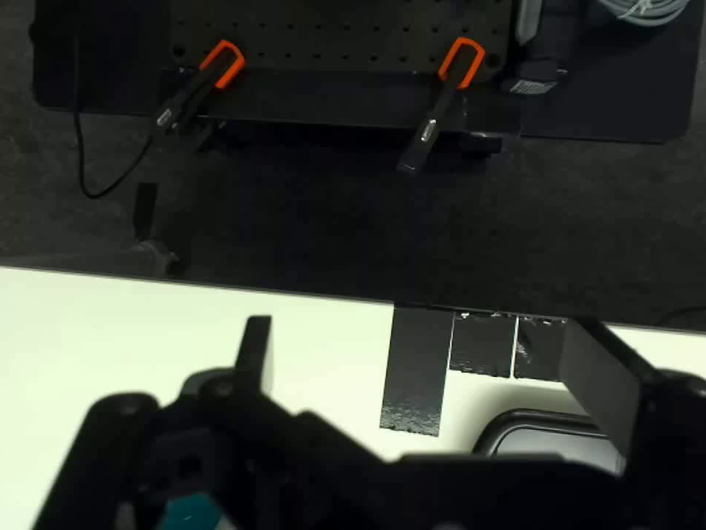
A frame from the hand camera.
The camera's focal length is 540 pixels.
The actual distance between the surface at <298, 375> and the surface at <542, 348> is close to 20.4 centimetres.
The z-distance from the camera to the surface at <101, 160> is 134.7 centimetres.
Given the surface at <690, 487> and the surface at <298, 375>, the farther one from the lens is the surface at <298, 375>.
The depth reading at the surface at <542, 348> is 45.2 centimetres.
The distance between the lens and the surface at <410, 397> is 46.3 centimetres.
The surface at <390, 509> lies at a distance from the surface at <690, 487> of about 4.5 centimetres.
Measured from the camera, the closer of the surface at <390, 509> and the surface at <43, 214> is the surface at <390, 509>.
